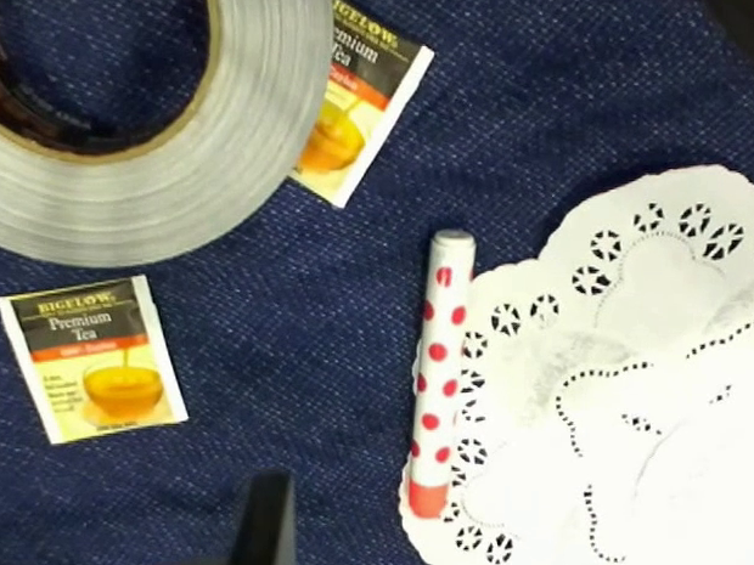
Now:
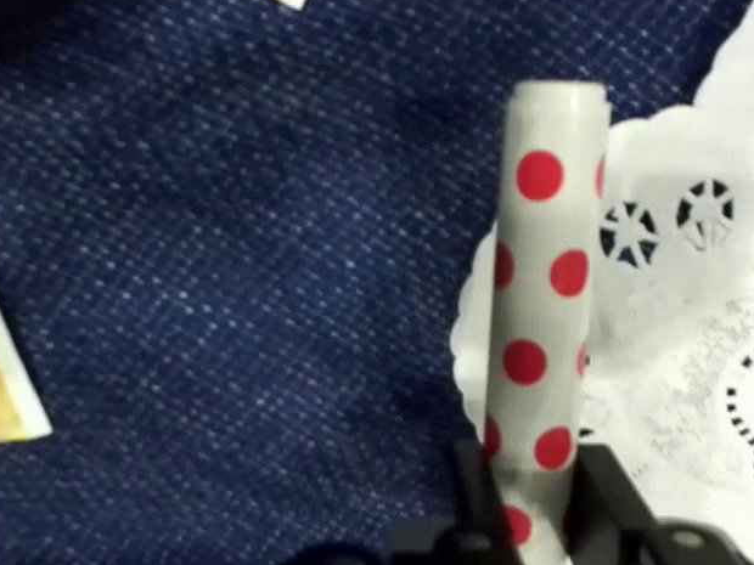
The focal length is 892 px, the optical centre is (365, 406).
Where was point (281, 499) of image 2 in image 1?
[314, 455]
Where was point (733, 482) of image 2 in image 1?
[560, 445]
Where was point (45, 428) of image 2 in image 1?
[184, 417]
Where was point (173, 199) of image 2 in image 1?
[268, 298]
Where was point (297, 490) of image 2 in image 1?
[324, 450]
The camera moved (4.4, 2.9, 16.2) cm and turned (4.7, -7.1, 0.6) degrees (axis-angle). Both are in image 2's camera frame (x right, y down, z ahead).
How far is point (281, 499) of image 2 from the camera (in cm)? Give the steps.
In image 1: (314, 455)
Lens distortion: small
Without the rotation = (314, 455) rotated by (-4.7, 7.1, -0.6) degrees = (426, 529)
Disparity in x = 426 - 281 = 145 px
Pixels from centre = 426 - 365 = 61 px
Depth = (focal length * move right - pixels from centre * move ahead) / disparity = (892 * 4.4 - 61 * 16.2) / 145 = (3924.8 - 988.2) / 145 = 2936.6 / 145 = 20.3 cm
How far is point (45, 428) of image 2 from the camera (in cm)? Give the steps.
In image 1: (184, 417)
Lens distortion: small
Without the rotation = (184, 417) rotated by (-4.7, 7.1, -0.6) degrees = (297, 491)
Disparity in x = 297 - 45 = 252 px
Pixels from centre = 297 - 365 = -68 px
Depth = (focal length * move right - pixels from centre * move ahead) / disparity = (892 * 4.4 - (-68) * 16.2) / 252 = (3924.8 - (-1101.6)) / 252 = 5026.4 / 252 = 19.9 cm
